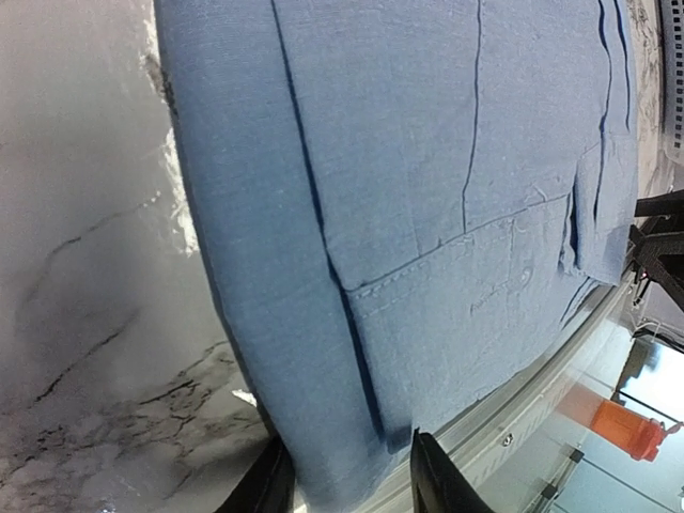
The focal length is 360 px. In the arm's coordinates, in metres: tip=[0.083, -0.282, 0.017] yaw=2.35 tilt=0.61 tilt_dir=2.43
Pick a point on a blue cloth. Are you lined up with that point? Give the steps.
Blue cloth: at (409, 171)
Spot straight below the gripper: (351, 450)
Offset right in the picture ~ 0.019 m
Offset up in the picture ~ 0.074 m
Picture right, in the arm's axes = (cos(yaw), sin(yaw)) = (cos(2.35), sin(2.35)) = (-0.703, 0.711)
Picture up, in the arm's axes = (-sin(yaw), cos(yaw)) = (-0.711, -0.703)
Move = offset right * picture right + offset up * picture up = 0.019 * (-0.703, 0.711) + 0.074 * (-0.711, -0.703) = (-0.066, -0.039) m
Target = tip + move = (0.083, -0.282) + (-0.066, -0.039) = (0.017, -0.321) m
Length of the move = sqrt((-0.066)**2 + (-0.039)**2) = 0.077 m
Lined up (within 0.02 m)? 0.077 >= 0.02, so no
